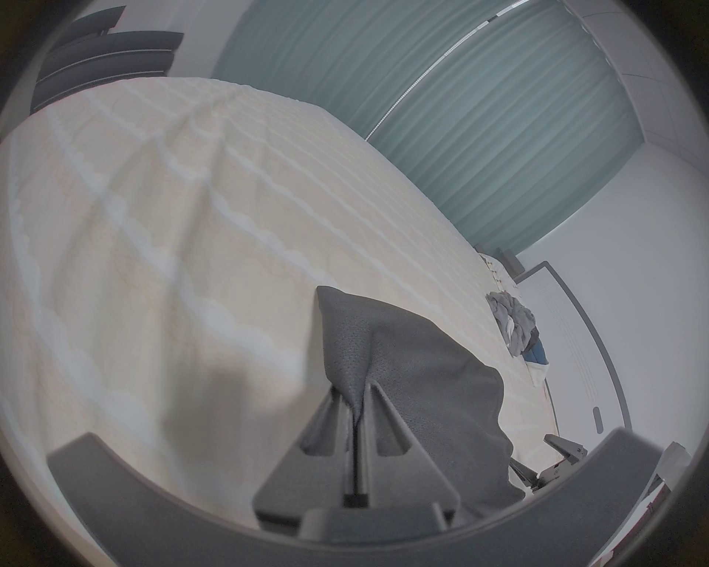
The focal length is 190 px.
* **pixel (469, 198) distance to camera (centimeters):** 134.4
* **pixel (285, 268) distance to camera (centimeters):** 14.6
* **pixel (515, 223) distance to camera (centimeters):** 134.6
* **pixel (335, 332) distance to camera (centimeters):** 10.9
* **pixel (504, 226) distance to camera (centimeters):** 140.1
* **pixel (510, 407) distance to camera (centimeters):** 29.3
